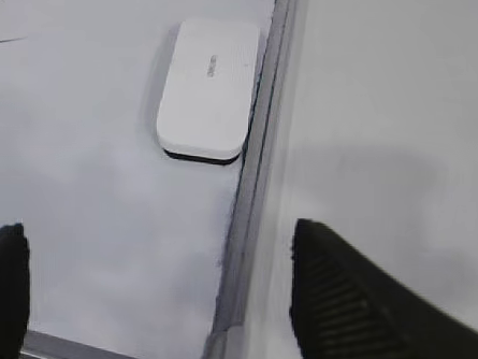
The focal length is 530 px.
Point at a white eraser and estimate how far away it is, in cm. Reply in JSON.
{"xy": [202, 120], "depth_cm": 36.6}
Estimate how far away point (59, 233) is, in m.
0.333
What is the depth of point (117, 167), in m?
0.364
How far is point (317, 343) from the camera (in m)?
0.106
